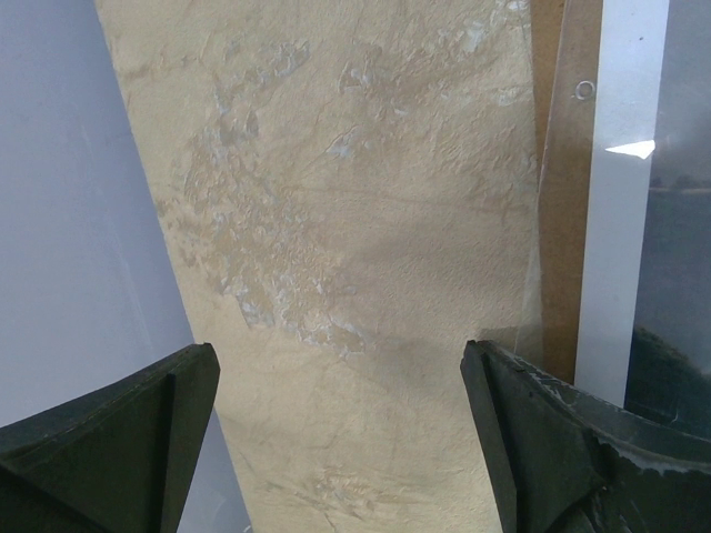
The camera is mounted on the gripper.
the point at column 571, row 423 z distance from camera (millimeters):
80
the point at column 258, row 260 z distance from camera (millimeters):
206
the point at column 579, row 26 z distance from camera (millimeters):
108
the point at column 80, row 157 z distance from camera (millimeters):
261
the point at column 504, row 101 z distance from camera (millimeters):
124
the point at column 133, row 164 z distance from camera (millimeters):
248
